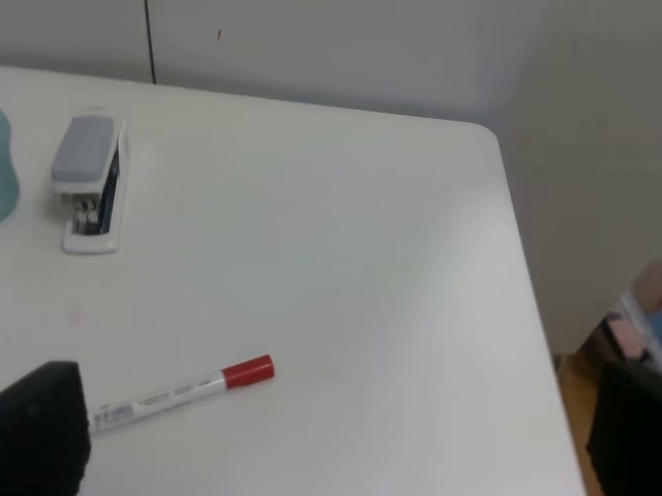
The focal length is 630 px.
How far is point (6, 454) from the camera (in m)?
0.090
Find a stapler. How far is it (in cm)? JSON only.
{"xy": [91, 181], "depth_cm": 51.0}
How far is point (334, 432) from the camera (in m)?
0.455
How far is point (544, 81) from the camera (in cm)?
71.2
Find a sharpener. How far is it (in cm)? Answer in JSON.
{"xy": [5, 166], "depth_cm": 53.4}
